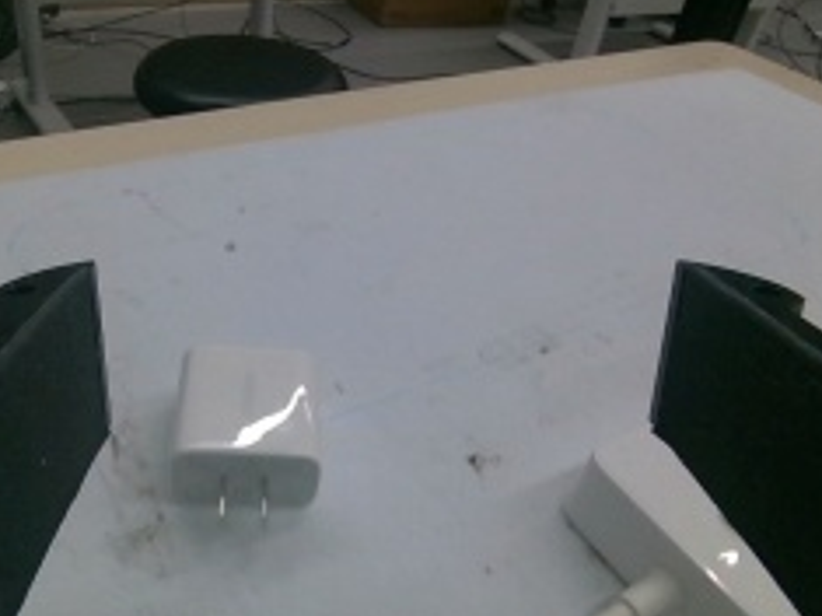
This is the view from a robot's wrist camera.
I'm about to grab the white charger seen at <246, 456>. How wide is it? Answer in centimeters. 4.3
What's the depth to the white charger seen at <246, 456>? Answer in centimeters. 22.9
